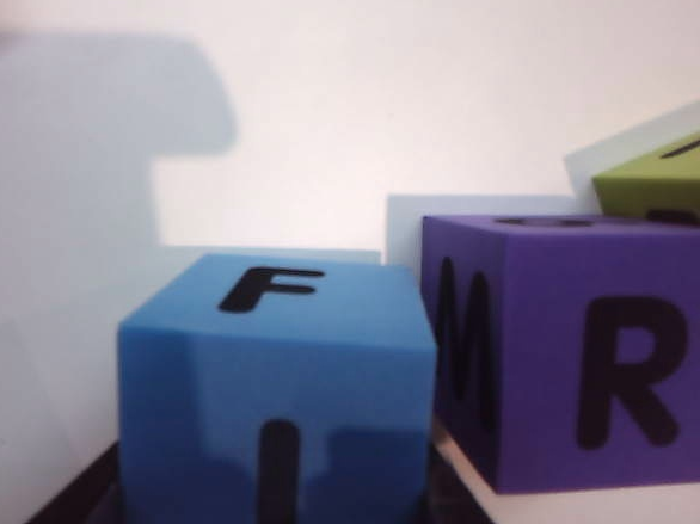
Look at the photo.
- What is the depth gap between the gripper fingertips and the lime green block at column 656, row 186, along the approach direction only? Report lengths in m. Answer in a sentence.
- The forward offset of the lime green block at column 656, row 186 from the gripper's fingertips along the tool axis is 0.051 m.
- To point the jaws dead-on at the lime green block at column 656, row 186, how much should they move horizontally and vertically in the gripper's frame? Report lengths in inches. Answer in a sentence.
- The sideways and vertical offset from the gripper's axis to the lime green block at column 656, row 186 is 3.3 in to the right and 1.1 in up.
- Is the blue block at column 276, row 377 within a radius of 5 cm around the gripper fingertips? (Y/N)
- Y
